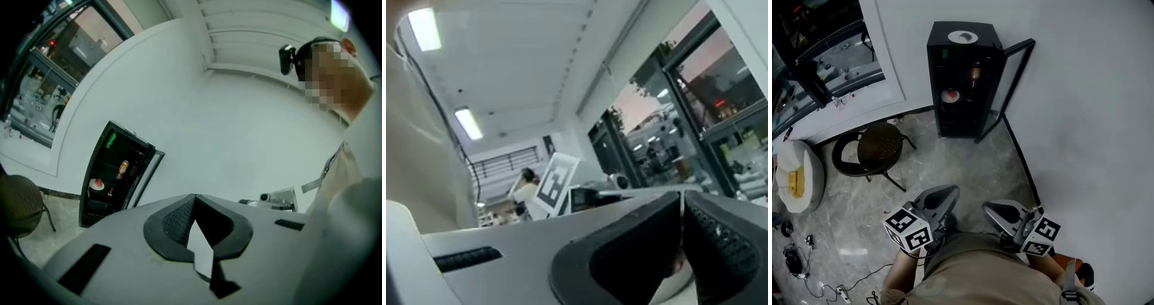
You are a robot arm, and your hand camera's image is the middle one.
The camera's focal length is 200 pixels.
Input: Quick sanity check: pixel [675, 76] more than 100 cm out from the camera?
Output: yes
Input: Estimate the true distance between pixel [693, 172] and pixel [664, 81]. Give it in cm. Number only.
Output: 98.5
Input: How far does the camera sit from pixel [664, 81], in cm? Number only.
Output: 172.8
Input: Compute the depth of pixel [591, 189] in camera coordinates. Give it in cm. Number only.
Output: 21.2
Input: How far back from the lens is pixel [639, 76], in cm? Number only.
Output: 213.2
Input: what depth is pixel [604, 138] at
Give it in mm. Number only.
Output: 3512
